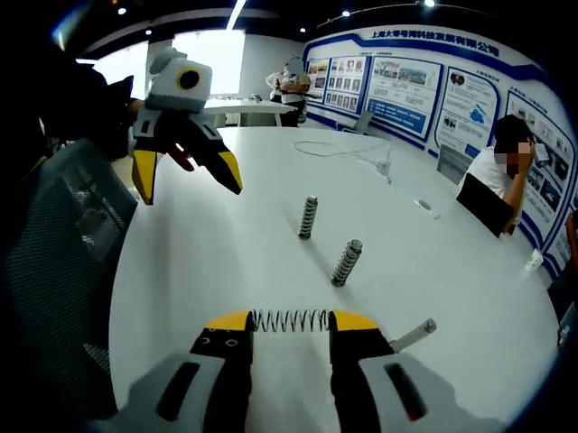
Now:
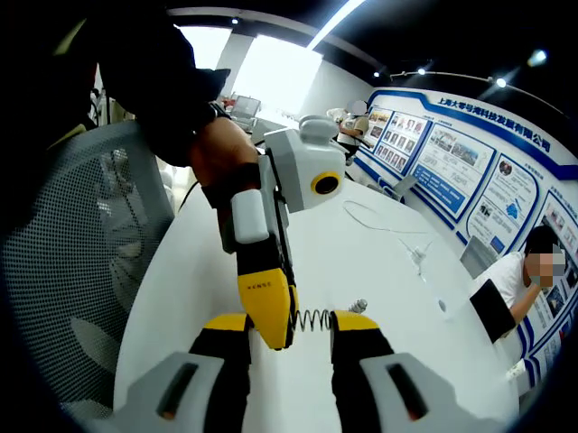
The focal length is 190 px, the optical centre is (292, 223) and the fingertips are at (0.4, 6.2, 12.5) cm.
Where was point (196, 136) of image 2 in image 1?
[125, 124]
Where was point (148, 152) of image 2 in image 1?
[102, 160]
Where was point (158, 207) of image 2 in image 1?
[122, 201]
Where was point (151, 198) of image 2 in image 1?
[114, 195]
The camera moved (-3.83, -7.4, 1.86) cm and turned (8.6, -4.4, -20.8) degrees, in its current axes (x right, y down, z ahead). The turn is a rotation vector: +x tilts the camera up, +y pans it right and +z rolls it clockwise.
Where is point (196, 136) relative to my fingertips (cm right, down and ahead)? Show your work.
Match in image 1: (125, 124)
Lens distortion: too large to triangulate
Estimated depth ≈ 16.3 cm
Right of the camera ≈ -9.8 cm
Down from the camera ≈ -8.9 cm
Offset = (right, down, depth) - fingertips = (-9.8, -8.9, 16.3) - (0.4, 6.2, 12.5) = (-10.2, -15.1, 3.8) cm
Between the fingers? no
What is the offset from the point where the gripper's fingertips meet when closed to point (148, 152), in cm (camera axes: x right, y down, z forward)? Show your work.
Match in image 1: (102, 160)
Lens distortion: too large to triangulate
Estimated depth ≈ 19.6 cm
Right of the camera ≈ -20.1 cm
Down from the camera ≈ -9.8 cm
Offset = (right, down, depth) - fingertips = (-20.1, -9.8, 19.6) - (0.4, 6.2, 12.5) = (-20.5, -16.0, 7.1) cm
Between the fingers? no
